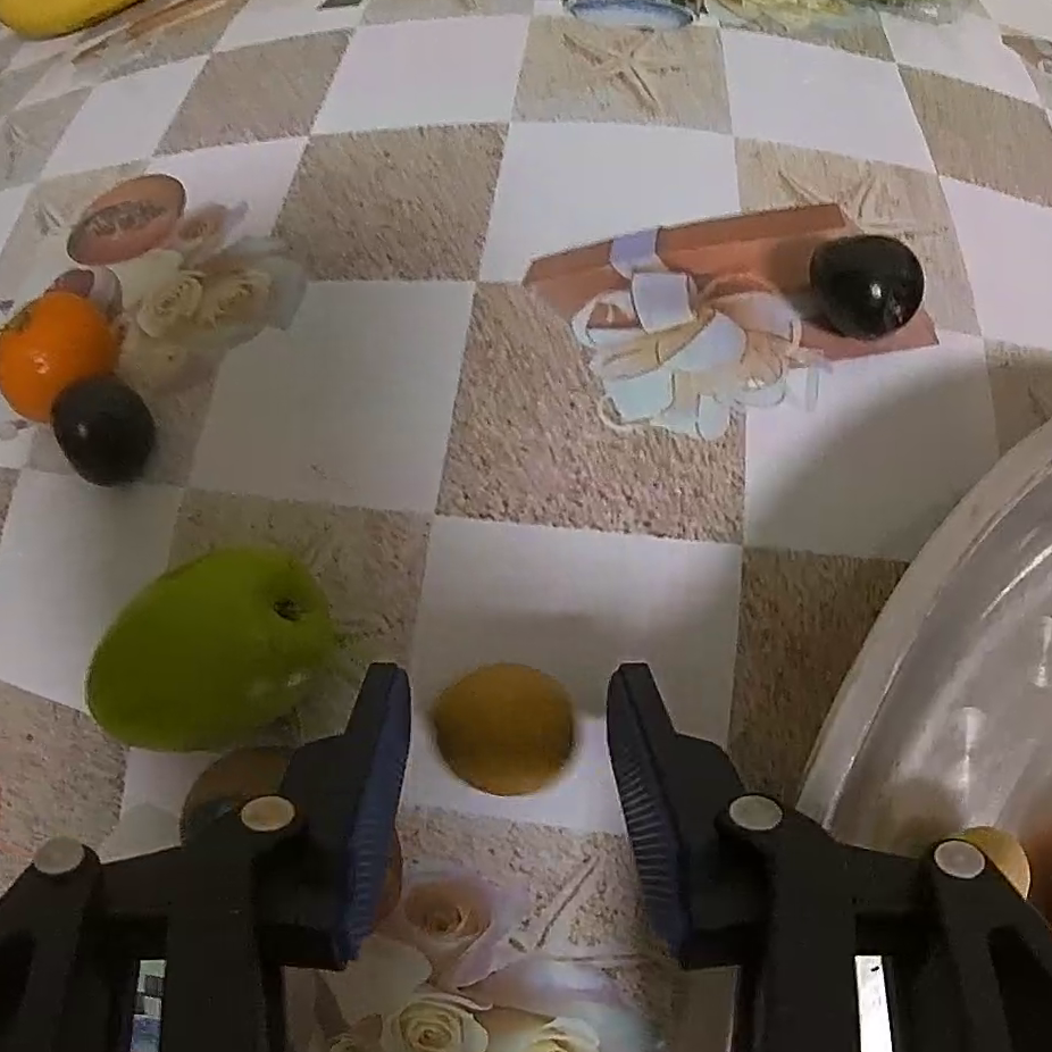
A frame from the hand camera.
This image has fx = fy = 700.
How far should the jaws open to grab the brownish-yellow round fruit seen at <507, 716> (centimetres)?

2.6 cm

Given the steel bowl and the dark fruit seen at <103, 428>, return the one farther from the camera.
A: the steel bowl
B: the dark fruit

B: the dark fruit

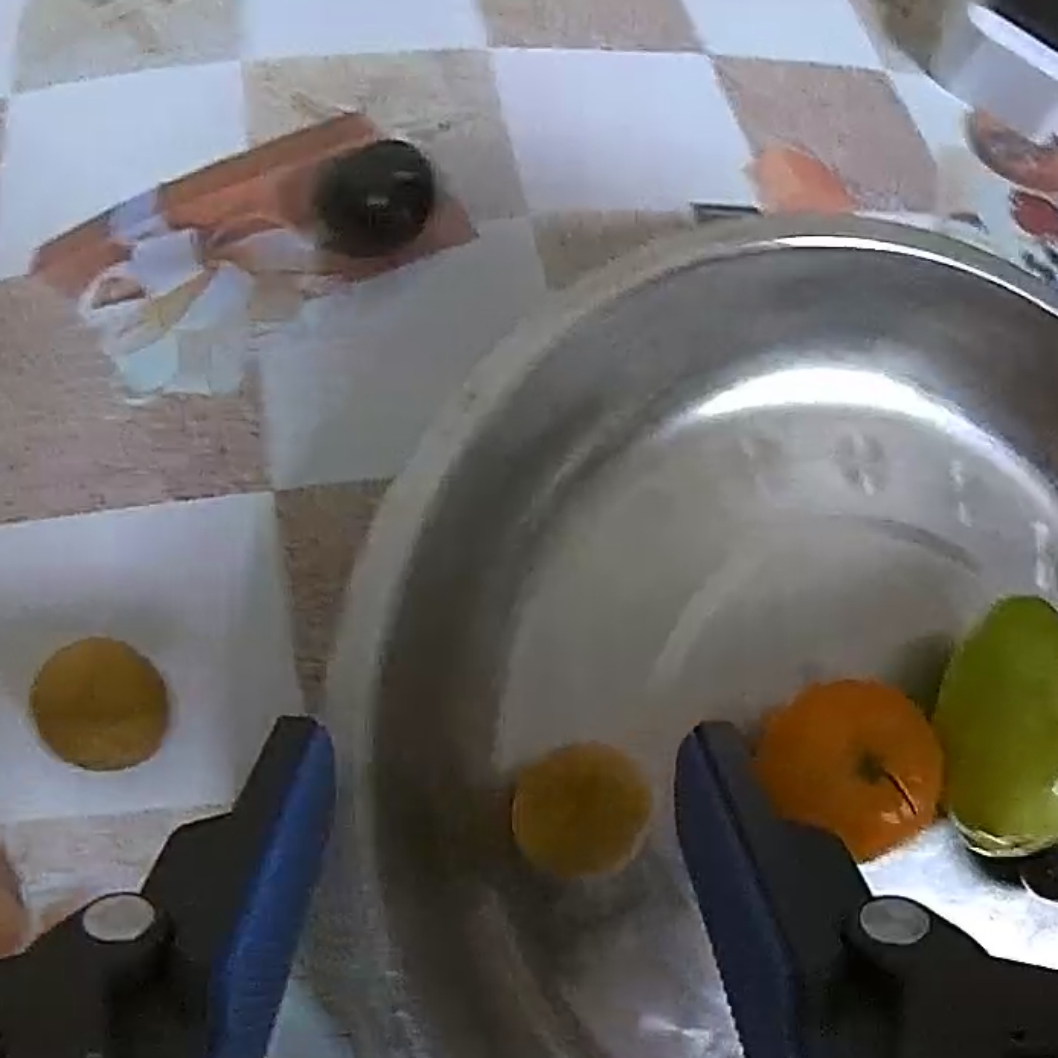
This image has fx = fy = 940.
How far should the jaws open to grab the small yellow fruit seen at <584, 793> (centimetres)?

2.5 cm

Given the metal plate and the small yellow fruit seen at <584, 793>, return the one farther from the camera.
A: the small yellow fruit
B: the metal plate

B: the metal plate

